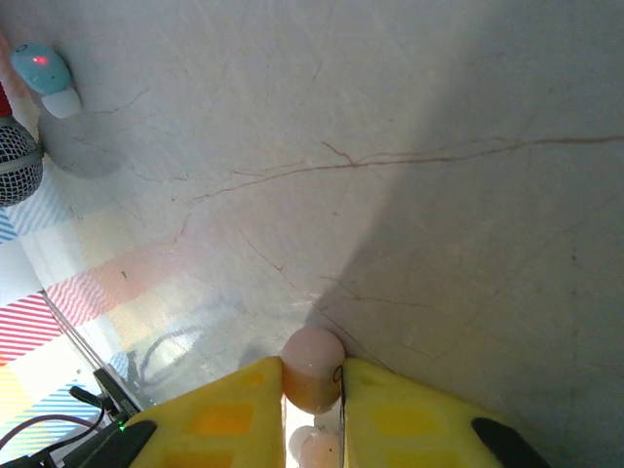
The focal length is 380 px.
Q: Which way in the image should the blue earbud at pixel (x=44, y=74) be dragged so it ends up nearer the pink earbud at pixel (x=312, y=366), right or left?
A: Right.
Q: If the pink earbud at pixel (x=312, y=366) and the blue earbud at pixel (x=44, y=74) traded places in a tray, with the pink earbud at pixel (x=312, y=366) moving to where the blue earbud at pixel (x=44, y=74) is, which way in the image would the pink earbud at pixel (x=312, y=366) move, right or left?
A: Left.
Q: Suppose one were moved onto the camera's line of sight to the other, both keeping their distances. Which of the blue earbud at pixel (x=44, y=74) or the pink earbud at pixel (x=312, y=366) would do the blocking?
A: The pink earbud.
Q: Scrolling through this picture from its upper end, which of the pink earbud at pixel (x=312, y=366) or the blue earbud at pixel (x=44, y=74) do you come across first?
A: The blue earbud.
